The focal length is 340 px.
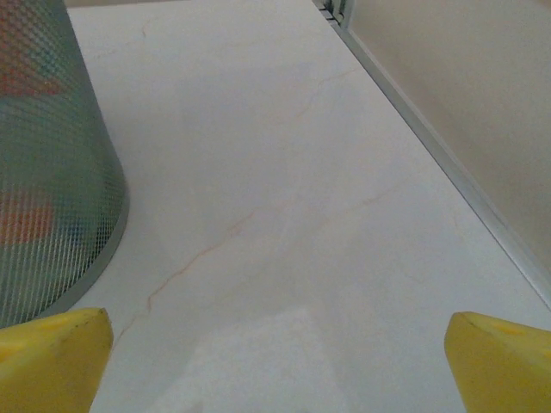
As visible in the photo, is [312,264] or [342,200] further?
[342,200]

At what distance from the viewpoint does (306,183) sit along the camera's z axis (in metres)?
0.294

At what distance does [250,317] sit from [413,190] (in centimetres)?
18.2

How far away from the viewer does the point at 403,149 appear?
1.081 feet

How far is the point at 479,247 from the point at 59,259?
300 millimetres

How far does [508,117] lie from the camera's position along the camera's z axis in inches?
12.51

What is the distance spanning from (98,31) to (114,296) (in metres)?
0.342

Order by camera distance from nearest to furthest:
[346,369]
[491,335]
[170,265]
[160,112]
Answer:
1. [491,335]
2. [346,369]
3. [170,265]
4. [160,112]

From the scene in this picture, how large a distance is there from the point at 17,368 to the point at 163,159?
250mm

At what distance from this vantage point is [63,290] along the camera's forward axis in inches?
7.96

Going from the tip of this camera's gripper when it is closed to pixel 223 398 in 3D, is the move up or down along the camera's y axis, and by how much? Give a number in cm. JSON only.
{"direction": "down", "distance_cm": 7.9}

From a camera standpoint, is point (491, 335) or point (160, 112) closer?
point (491, 335)

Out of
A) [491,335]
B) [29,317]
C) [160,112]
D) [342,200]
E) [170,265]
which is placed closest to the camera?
[491,335]

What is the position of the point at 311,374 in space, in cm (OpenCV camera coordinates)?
(2.3, 10.4, 20.8)

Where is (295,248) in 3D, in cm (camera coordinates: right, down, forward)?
(1.7, 3.2, 25.8)

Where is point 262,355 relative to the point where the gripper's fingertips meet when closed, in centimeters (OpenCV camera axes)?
(-0.9, 6.0, 11.8)

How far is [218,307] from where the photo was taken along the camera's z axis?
0.227m

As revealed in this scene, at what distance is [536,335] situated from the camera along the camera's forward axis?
7.6cm

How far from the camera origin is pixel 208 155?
304 millimetres

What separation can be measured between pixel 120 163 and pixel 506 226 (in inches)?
13.98

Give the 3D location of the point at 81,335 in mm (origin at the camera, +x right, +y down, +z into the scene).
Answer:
(-47, 31, 81)

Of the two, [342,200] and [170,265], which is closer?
[170,265]

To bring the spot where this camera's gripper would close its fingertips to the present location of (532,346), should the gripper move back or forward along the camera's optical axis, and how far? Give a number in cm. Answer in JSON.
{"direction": "back", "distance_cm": 2.3}

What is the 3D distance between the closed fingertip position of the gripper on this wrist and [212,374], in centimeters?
13.4

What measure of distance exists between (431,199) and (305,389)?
0.629 ft

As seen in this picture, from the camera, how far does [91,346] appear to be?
0.281 feet

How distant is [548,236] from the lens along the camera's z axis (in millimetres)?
299
